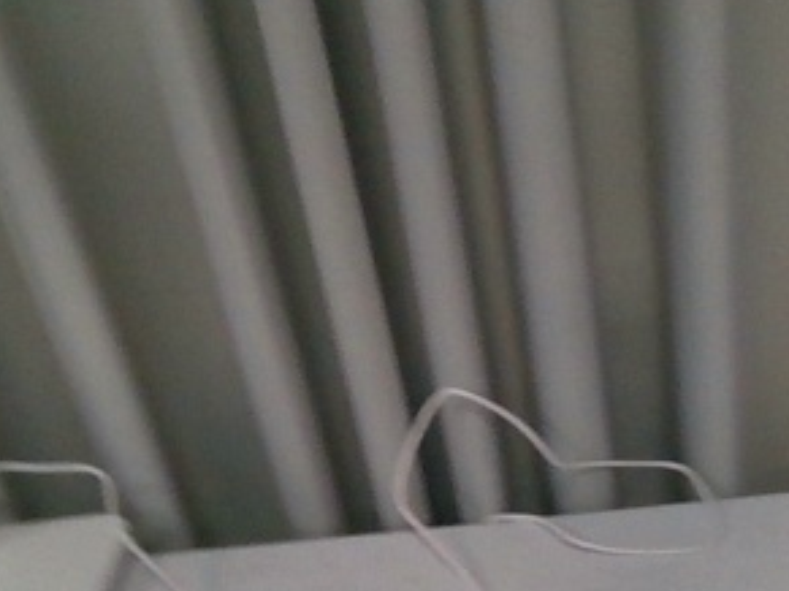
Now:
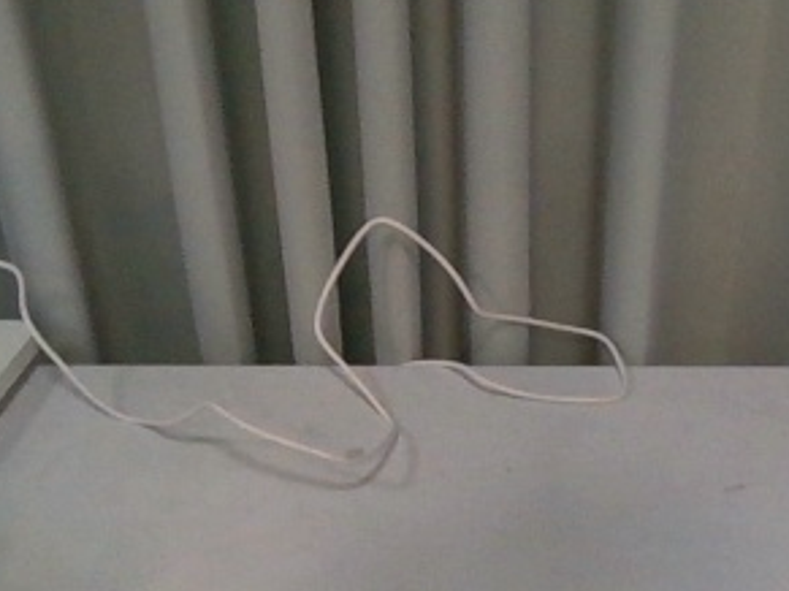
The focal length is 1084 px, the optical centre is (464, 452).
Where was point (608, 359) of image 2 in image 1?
[694, 492]
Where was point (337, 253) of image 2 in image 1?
[409, 423]
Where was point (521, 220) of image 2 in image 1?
[591, 371]
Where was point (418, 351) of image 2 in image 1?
[502, 504]
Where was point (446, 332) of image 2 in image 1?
[527, 482]
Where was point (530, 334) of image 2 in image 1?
[613, 475]
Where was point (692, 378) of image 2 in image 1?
[784, 509]
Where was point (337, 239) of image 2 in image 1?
[409, 407]
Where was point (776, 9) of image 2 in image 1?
out of view
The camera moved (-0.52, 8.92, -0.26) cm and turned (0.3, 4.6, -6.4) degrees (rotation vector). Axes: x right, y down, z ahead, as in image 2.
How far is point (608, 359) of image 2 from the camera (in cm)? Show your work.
Same point in image 1: (694, 492)
Lens distortion: small
Corrected for the turn = (694, 492) rotated by (-0.3, -4.6, 6.4) degrees = (599, 517)
Disparity in y = 517 - 359 = 158 px
Pixels from centre = 517 - 452 = 65 px
Depth = (focal length × move down - pixels from centre × move ahead) / disparity = (1084 × 8.92 - 65 × (-0.26)) / 158 = (9669.28 - (-16.9)) / 158 = 9686.18 / 158 = 61.3 cm
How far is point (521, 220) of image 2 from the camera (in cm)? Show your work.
Same point in image 1: (591, 371)
Lens distortion: small
Corrected for the turn = (591, 371) rotated by (-0.3, -4.6, 6.4) degrees = (511, 387)
Disparity in y = 387 - 220 = 167 px
Pixels from centre = 387 - 452 = -65 px
Depth = (focal length × move down - pixels from centre × move ahead) / disparity = (1084 × 8.92 - (-65) × (-0.26)) / 167 = (9669.28 - 16.9) / 167 = 9652.38 / 167 = 57.8 cm
